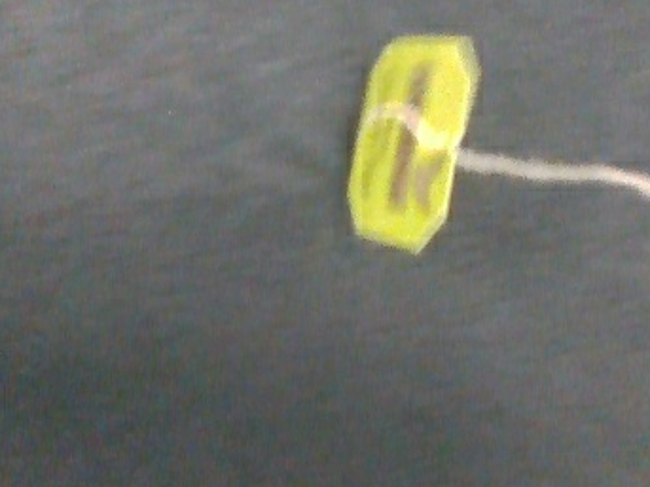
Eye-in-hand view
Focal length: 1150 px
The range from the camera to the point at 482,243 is 7.2 inches.
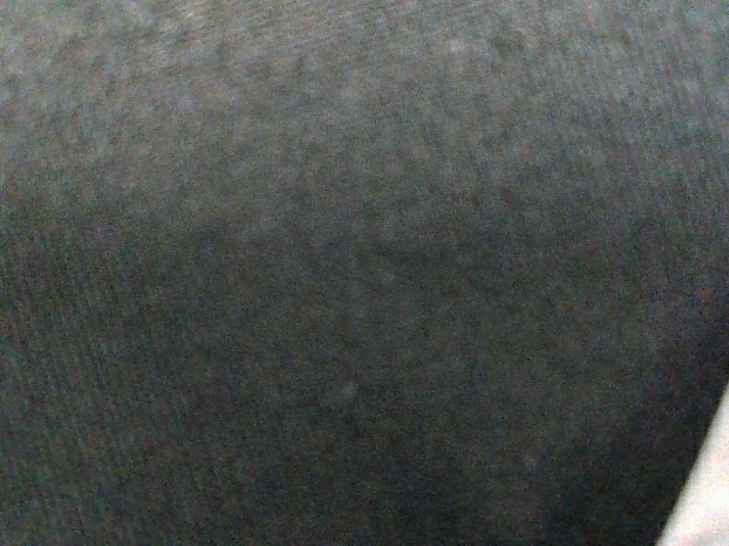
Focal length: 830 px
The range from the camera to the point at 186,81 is 1.9 inches.
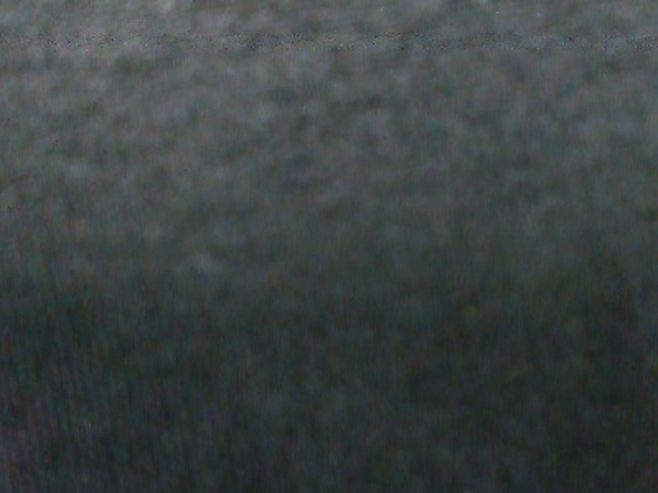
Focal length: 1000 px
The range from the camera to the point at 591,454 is 2.1 inches.
